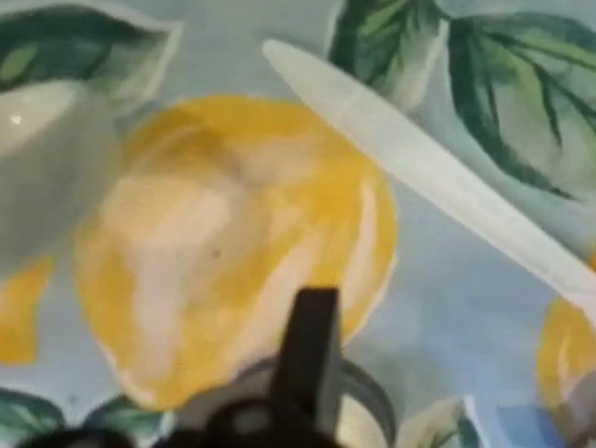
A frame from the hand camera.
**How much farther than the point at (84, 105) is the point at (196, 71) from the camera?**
33 millimeters.

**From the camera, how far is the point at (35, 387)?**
238 millimeters.

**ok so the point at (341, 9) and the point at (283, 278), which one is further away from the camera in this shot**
The point at (283, 278).

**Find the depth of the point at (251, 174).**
207 millimeters.

